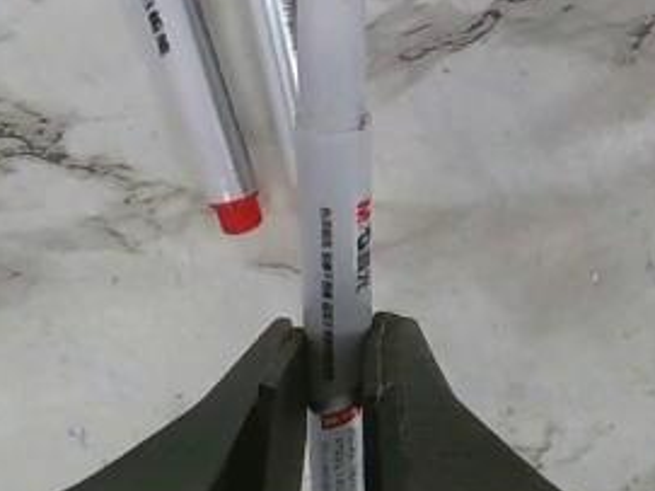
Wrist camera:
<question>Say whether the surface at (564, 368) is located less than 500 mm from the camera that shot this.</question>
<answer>yes</answer>
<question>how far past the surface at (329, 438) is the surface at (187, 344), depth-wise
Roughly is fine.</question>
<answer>65 mm</answer>
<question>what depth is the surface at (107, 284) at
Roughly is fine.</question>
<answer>208 mm</answer>
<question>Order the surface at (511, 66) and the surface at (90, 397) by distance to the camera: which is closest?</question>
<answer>the surface at (511, 66)</answer>
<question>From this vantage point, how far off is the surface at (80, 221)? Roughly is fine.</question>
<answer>202 mm</answer>
